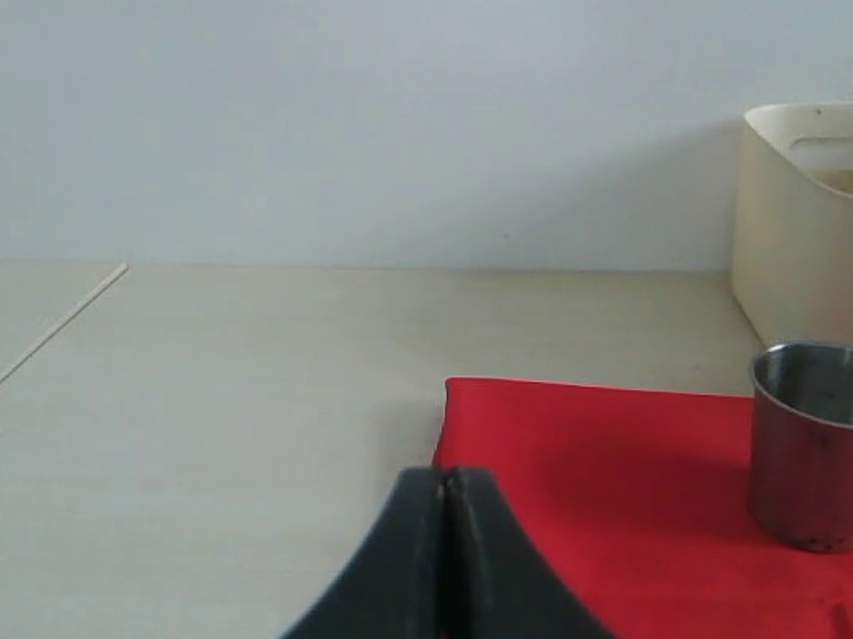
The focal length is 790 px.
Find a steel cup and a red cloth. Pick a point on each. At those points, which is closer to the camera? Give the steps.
Steel cup: at (832, 445), depth ≈ 33.6 cm
Red cloth: at (656, 525), depth ≈ 38.0 cm
Compare the depths: 33.6 < 38.0
Closer: steel cup
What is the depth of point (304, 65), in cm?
60.1
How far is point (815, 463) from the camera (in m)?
0.343
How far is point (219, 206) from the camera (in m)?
0.667
